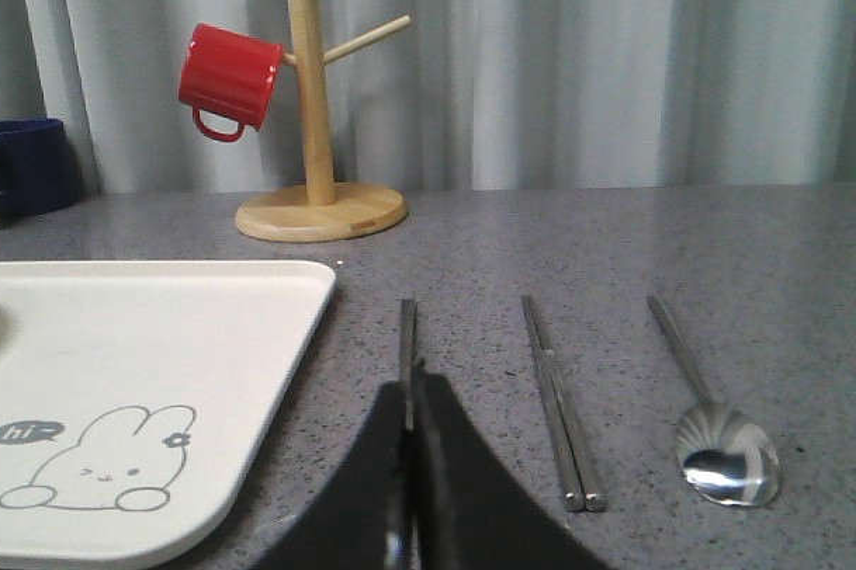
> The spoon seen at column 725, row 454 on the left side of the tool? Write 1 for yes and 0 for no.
0
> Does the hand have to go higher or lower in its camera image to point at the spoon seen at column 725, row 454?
down
